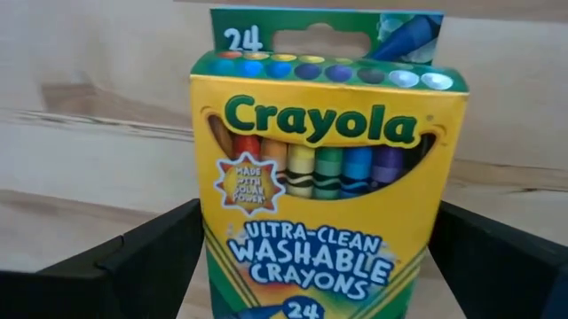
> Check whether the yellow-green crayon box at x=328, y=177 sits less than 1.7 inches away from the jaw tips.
Yes.
